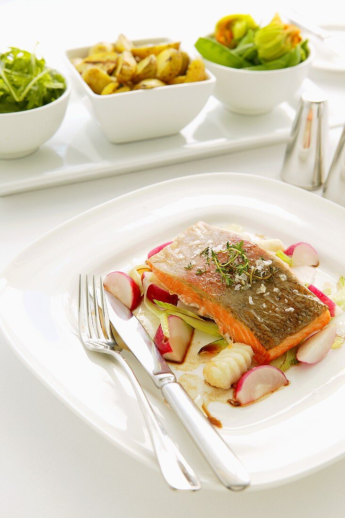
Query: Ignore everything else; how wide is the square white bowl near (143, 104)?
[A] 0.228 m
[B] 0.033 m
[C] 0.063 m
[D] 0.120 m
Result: [D] 0.120 m
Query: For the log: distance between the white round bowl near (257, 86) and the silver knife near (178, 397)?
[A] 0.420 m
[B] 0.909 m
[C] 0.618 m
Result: [A] 0.420 m
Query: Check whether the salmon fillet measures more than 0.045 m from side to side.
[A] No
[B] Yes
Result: [B] Yes
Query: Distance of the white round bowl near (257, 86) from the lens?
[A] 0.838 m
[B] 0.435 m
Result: [A] 0.838 m
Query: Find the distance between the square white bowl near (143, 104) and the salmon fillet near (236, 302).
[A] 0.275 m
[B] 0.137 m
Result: [A] 0.275 m
